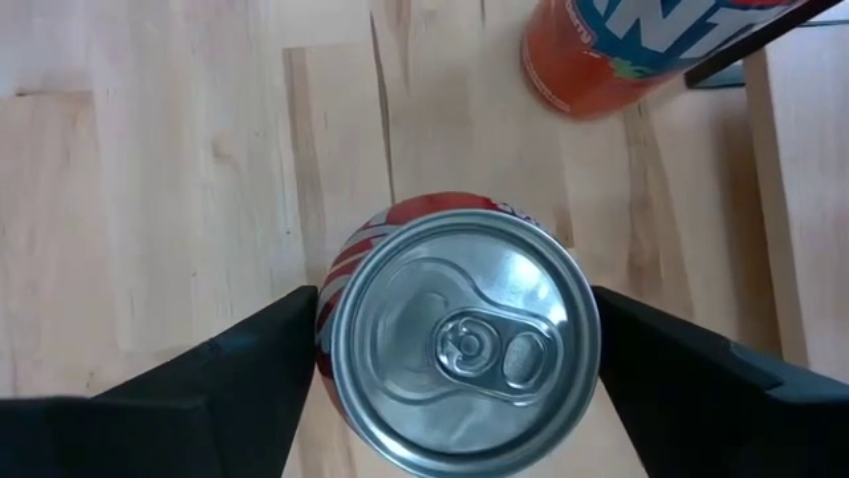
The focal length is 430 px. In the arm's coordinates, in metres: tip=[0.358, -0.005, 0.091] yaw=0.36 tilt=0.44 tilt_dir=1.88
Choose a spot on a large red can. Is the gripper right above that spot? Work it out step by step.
Large red can: at (458, 336)
Where the gripper would land: (463, 309)
Gap right in the image ≈ -0.004 m
Gap up in the image ≈ -0.004 m
Image right, in the arm's axes = (cos(yaw), sin(yaw)) = (cos(0.36), sin(0.36)) = (0.936, 0.352)
Image up, in the arm's axes = (-sin(yaw), cos(yaw)) = (-0.352, 0.936)
Move = gap right × image right + gap up × image up = -0.004 × (0.936, 0.352) + (-0.004) × (-0.352, 0.936) = (-0.002, -0.005) m
Goal = tip + move = (0.358, -0.005) + (-0.002, -0.005) = (0.356, -0.010) m
Length of the move = √((-0.002)² + (-0.005)²) = 0.005 m
Lined up (within 0.02 m)? 0.005 < 0.02, so yes
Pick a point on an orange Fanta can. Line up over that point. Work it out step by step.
Orange Fanta can: at (605, 47)
Where the gripper would land: (463, 309)
Gap right in the image ≈ 0.054 m
Gap up in the image ≈ 0.087 m
Image right, in the arm's axes = (cos(yaw), sin(yaw)) = (cos(0.36), sin(0.36)) = (0.936, 0.352)
Image up, in the arm's axes = (-sin(yaw), cos(yaw)) = (-0.352, 0.936)
Move = gap right × image right + gap up × image up = 0.054 × (0.936, 0.352) + 0.087 × (-0.352, 0.936) = (0.020, 0.100) m
Goal = tip + move = (0.358, -0.005) + (0.020, 0.100) = (0.378, 0.095) m
Length of the move = √(0.020² + 0.100²) = 0.102 m
Already lined up (within 0.02 m)? 0.102 ≥ 0.02, so no
